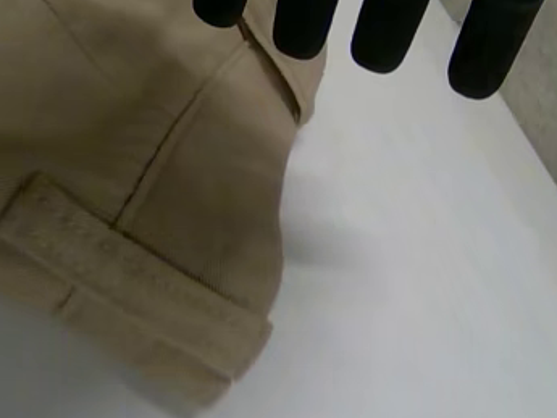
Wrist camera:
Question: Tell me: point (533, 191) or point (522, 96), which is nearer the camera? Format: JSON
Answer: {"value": "point (533, 191)"}

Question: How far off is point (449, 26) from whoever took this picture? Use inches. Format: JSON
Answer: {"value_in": 25.6}

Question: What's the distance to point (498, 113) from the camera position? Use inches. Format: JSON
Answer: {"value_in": 23.1}

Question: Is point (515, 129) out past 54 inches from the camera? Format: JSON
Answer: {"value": false}

